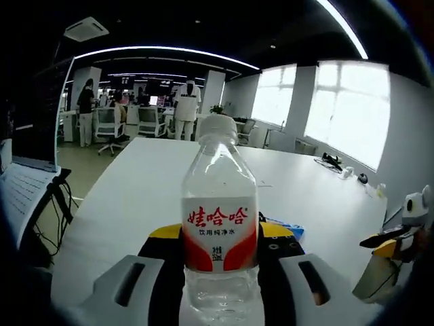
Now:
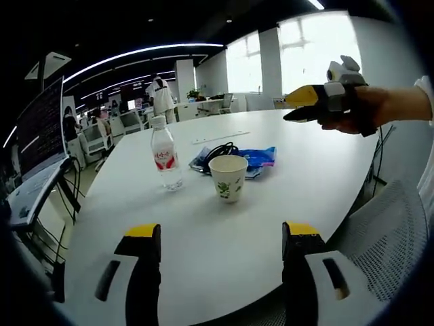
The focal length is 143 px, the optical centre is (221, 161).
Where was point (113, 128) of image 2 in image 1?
[129, 116]
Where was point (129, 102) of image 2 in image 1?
[151, 97]
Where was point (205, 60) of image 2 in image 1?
[237, 77]
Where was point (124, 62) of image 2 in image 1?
[159, 55]
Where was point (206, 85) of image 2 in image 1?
[231, 104]
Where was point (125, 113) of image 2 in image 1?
[145, 107]
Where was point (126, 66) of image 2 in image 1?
[160, 59]
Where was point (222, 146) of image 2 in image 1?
hidden
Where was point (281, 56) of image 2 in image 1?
[313, 96]
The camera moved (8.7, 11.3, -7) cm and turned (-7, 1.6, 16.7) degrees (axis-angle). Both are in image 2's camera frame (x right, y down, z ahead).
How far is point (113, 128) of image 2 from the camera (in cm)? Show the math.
Same point in image 1: (129, 116)
Lens distortion: too large to triangulate
Estimated depth ≈ 406.2 cm
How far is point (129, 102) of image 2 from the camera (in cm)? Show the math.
Same point in image 1: (151, 97)
Lens distortion: too large to triangulate
Estimated depth ≈ 261.7 cm
